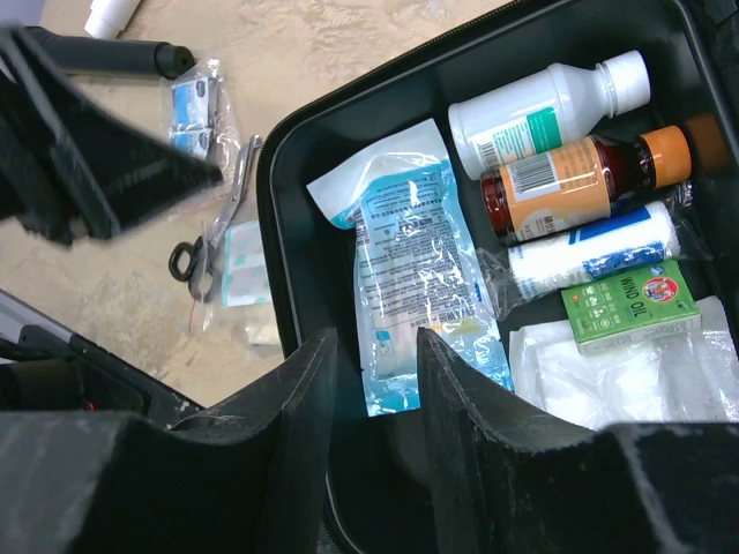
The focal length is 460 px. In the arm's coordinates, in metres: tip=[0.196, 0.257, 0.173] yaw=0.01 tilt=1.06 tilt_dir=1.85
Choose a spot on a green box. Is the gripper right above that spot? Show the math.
Green box: pixel (629, 305)
Where the gripper would land: (480, 339)
Offset right in the picture: about 0.081 m
Offset up in the picture: about 0.016 m
Picture right, in the arm's axes = (cos(yaw), sin(yaw)) = (cos(0.01), sin(0.01)) = (1.000, 0.010)
Picture up, in the arm's axes = (-sin(yaw), cos(yaw)) = (-0.010, 1.000)
Move = offset right * picture right + offset up * picture up = 0.081 * (1.000, 0.010) + 0.016 * (-0.010, 1.000) = (0.081, 0.017) m
Goal = tip + move = (0.196, 0.257) + (0.081, 0.017) = (0.277, 0.274) m
Length of the move = sqrt(0.081^2 + 0.017^2) = 0.083 m
Lined up (within 0.02 m)? 0.083 >= 0.02, so no
